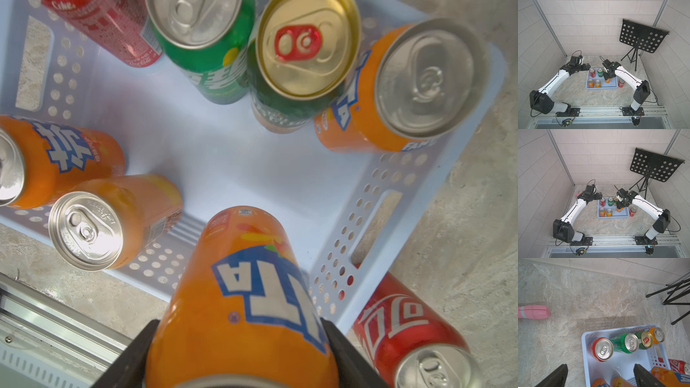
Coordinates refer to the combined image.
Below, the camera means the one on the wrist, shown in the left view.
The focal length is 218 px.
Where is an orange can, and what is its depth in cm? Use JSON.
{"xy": [414, 86], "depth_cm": 11.5}
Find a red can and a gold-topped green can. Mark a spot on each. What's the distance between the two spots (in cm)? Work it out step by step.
Red can: at (408, 335), depth ~ 15.5 cm
Gold-topped green can: at (303, 50), depth ~ 11.8 cm
Difference in the image plane ~ 18.6 cm
Depth difference = 15.5 - 11.8 = 3.7 cm
Distance = sqrt(difference in the image plane**2 + depth difference**2) = sqrt(18.6**2 + 3.7**2) = 19.0 cm
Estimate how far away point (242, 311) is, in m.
0.06
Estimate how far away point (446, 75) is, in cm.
11.3
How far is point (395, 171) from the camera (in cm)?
18.6
